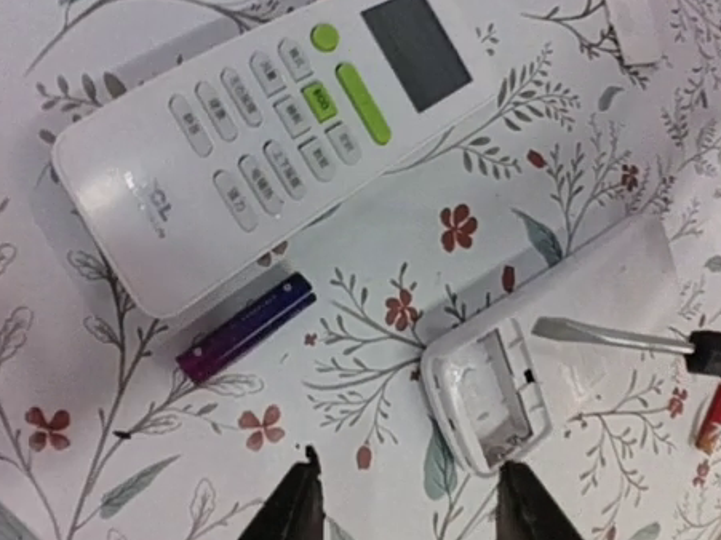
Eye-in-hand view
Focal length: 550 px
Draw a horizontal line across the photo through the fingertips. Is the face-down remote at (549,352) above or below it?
Above
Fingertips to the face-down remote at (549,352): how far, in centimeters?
Approx. 10.1 cm
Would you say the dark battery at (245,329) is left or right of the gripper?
Left
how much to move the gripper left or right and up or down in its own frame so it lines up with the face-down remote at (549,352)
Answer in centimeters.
Right: 4.9 cm and down: 3.6 cm
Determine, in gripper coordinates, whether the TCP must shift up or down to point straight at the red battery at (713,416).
Down
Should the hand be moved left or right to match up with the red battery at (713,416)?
Right
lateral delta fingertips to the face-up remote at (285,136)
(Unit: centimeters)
Left: 3.4 cm
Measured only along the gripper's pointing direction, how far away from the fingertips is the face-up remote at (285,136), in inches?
Approx. 3.0 in
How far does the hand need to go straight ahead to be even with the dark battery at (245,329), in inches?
Approx. 2.0 in
